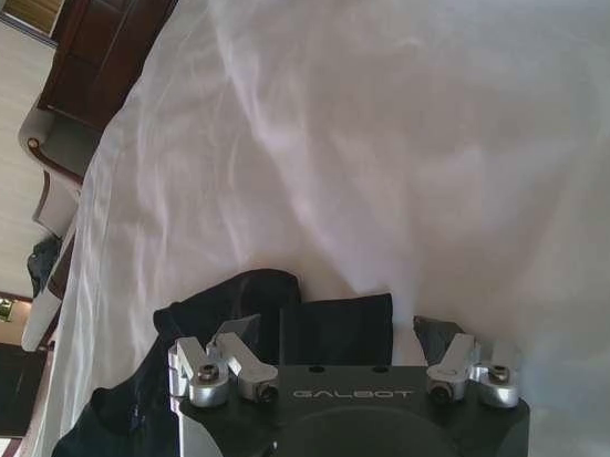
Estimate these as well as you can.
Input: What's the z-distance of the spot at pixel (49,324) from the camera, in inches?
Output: 132.2
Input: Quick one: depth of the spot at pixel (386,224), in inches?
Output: 9.6
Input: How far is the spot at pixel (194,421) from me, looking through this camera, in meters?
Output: 0.114
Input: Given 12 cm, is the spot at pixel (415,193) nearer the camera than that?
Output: no
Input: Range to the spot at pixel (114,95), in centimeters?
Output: 271.5
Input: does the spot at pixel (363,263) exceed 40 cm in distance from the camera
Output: no
